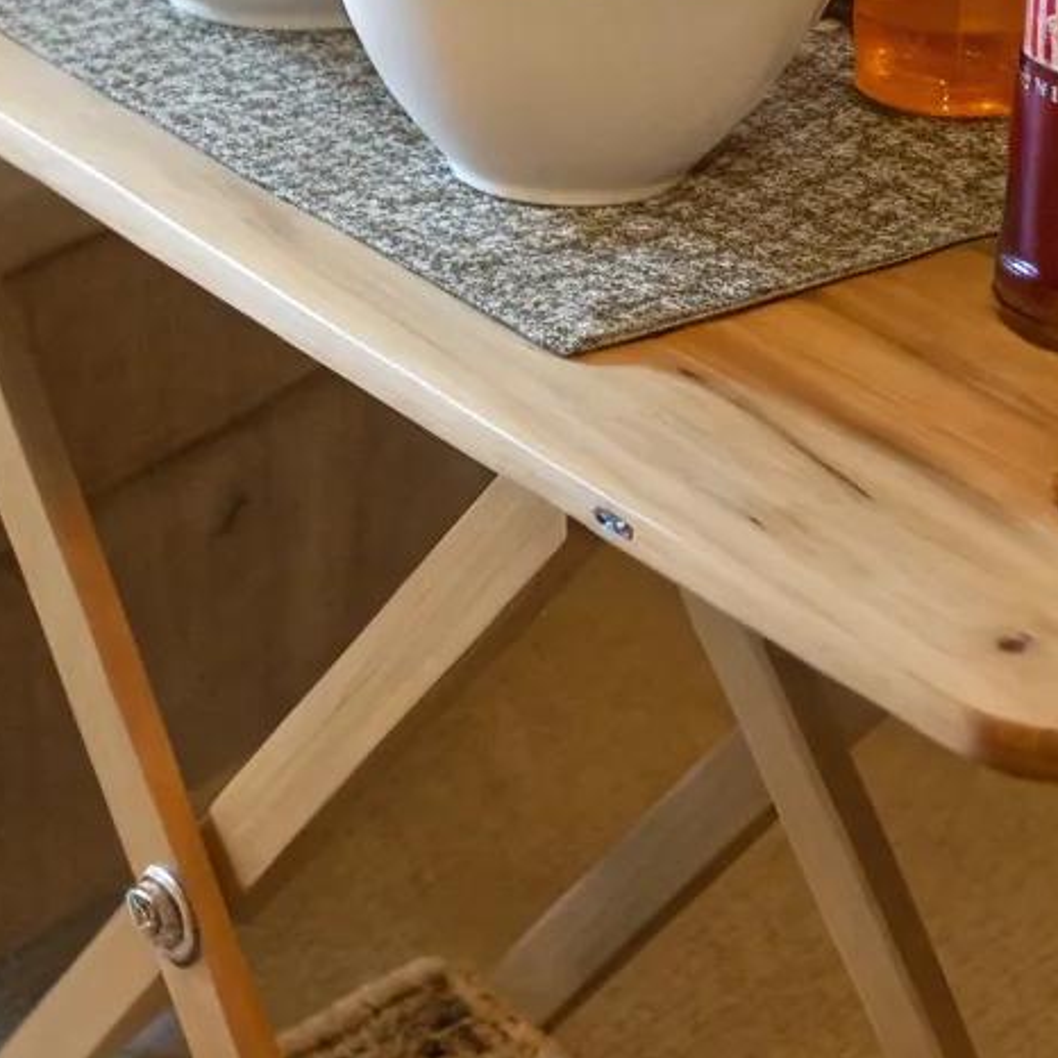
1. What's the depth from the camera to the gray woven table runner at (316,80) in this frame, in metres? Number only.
1.82
